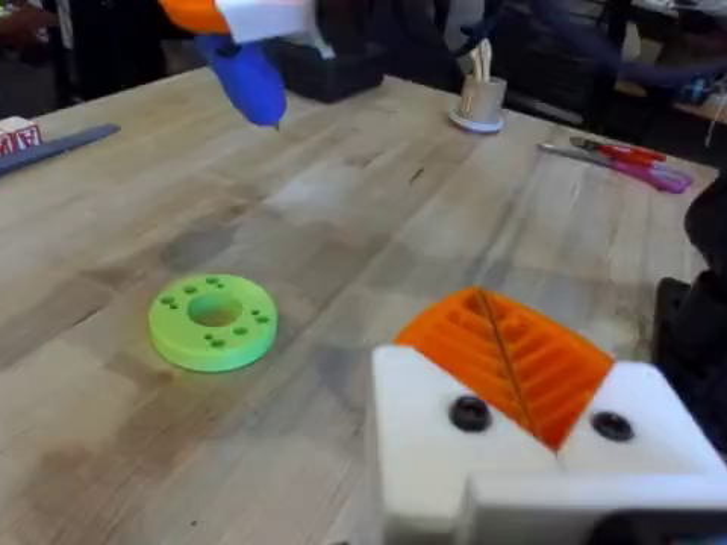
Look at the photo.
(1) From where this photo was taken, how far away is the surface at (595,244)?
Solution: Depth: 591 mm.
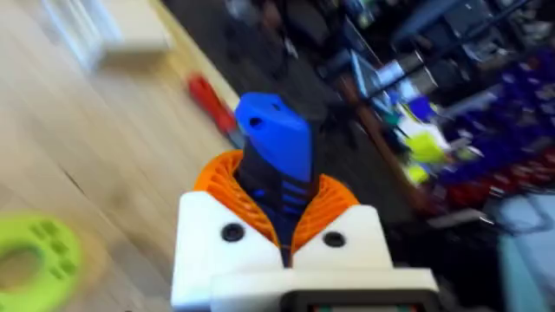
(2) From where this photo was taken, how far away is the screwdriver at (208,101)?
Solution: Depth: 478 mm.
